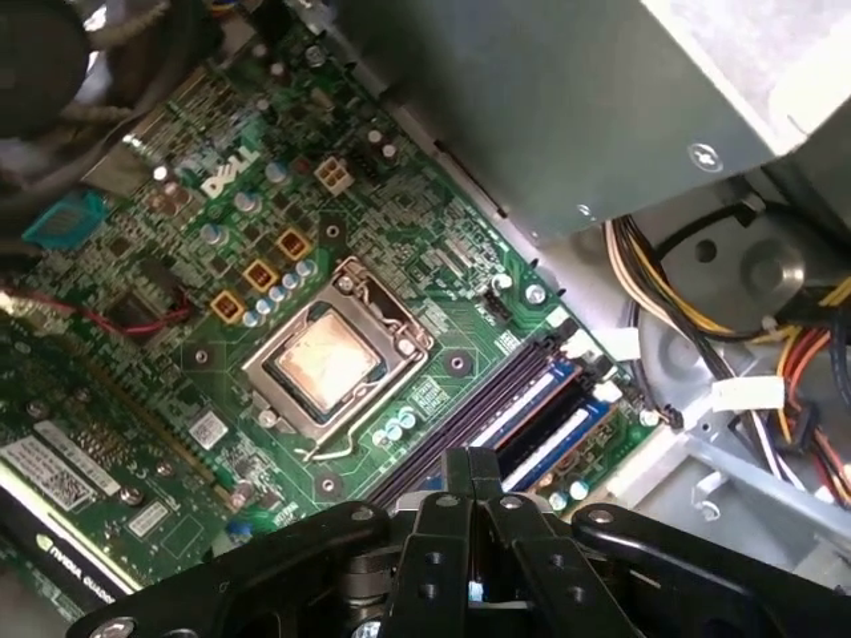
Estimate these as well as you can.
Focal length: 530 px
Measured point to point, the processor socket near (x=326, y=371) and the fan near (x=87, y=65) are 13cm apart.
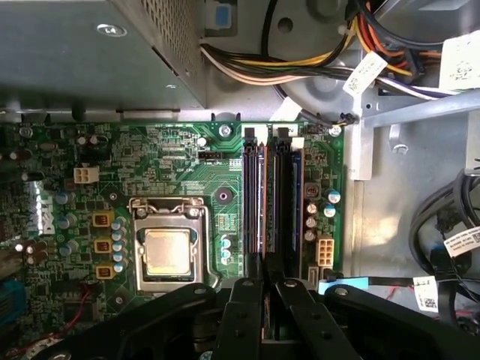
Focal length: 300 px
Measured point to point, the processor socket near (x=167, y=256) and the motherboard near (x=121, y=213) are 4cm apart.
